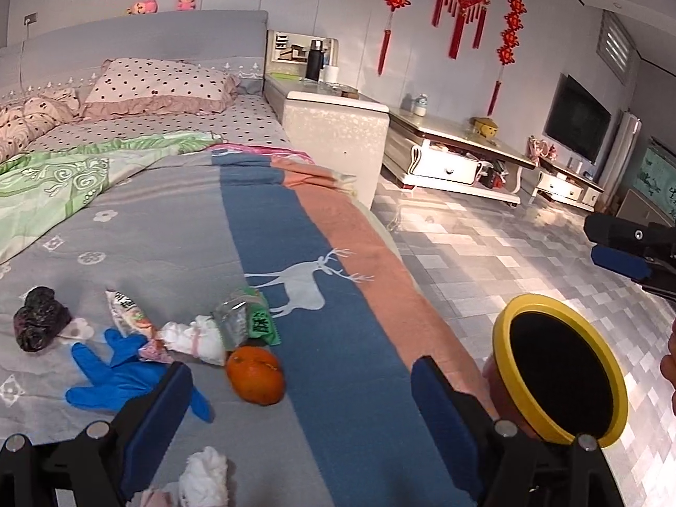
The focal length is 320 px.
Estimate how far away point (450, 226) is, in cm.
177.5
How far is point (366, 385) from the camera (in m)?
0.300
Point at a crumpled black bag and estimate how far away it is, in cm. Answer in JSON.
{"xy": [40, 318], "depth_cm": 25.9}
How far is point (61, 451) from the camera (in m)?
0.058
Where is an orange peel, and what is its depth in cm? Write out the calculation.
Location: (255, 375)
Endpoints: (242, 344), (267, 405)
Apparent size = √((267 - 242)² + (405 - 344)²) = 66 px
Real size ≈ 6.0 cm
Distance = focal length · real size / apparent size = 320 · 6.0 / 66 = 29.1 cm
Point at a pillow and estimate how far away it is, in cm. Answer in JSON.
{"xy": [159, 87], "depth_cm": 124.9}
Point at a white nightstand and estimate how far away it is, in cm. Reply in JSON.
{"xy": [333, 136], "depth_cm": 122.2}
